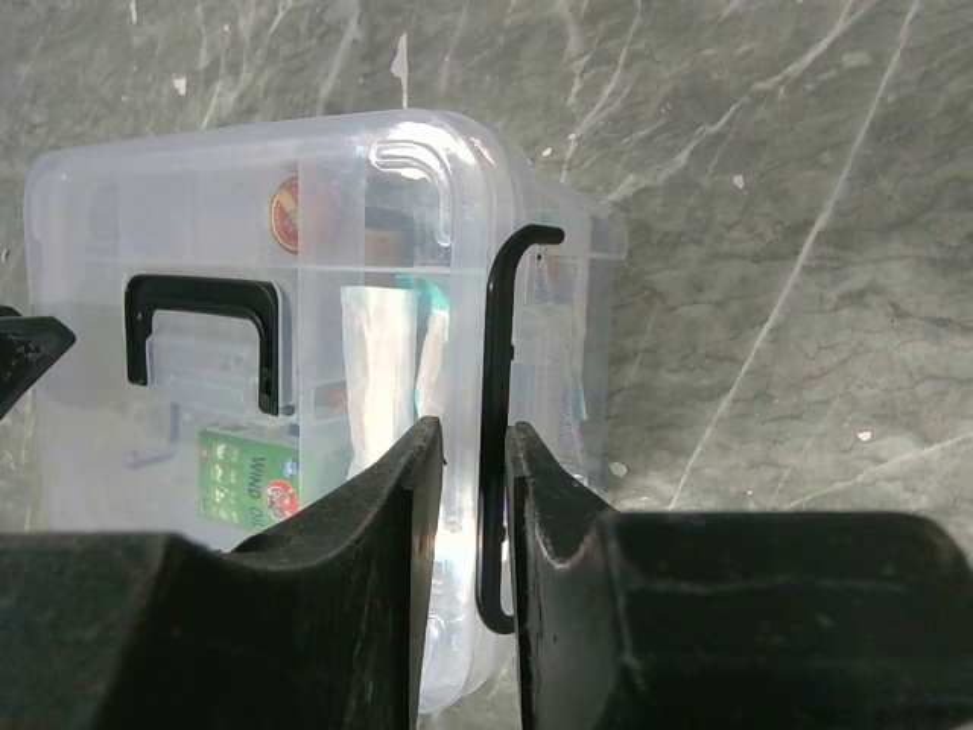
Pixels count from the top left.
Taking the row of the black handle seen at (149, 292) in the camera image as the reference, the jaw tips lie below it.
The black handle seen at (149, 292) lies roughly 13.4 cm from the fingertips.
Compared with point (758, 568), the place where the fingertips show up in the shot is higher.
